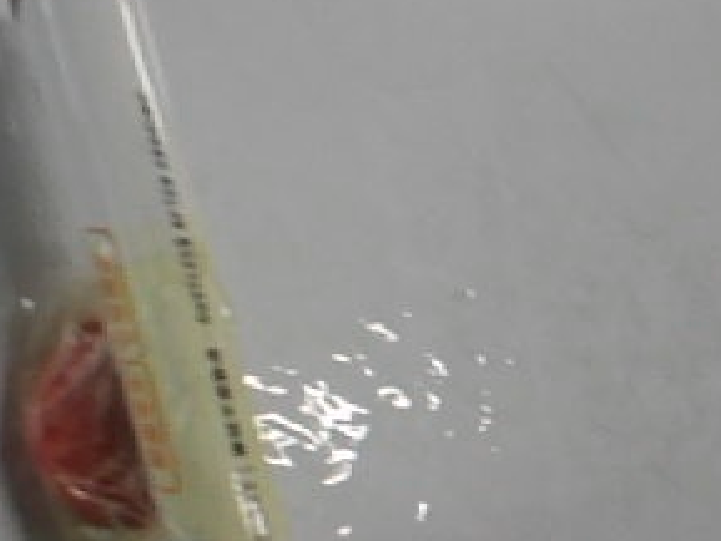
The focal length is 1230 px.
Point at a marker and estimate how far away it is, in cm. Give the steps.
Position in the image: (120, 190)
Opposite edges: (138, 445), (251, 413)
Size in pixels = √((251 − 138)² + (445 − 413)²) = 117 px
True size ≈ 1.5 cm
Depth = focal length × true size / size in pixels = 1230 × 1.5 / 117 = 15.8 cm
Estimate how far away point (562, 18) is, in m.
0.25
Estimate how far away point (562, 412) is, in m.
0.24
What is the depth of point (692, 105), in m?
0.28
